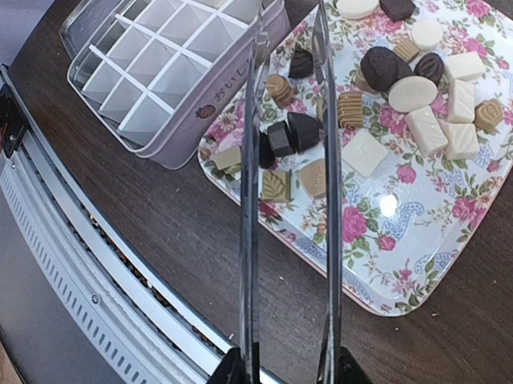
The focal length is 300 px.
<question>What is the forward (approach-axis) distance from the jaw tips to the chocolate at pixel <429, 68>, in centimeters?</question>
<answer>~16.5 centimeters</answer>
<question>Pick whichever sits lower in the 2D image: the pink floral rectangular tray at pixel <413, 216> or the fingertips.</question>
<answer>the fingertips</answer>
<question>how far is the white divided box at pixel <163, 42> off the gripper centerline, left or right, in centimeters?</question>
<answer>10.9 centimeters to the left</answer>
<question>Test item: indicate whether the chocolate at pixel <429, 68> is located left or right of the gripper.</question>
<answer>right</answer>
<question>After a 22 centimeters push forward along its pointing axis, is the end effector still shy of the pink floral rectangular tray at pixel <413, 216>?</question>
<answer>no</answer>
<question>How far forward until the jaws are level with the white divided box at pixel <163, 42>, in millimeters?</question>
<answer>~197 millimeters</answer>
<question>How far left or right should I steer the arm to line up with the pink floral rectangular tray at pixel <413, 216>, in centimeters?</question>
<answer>9.5 centimeters to the right</answer>
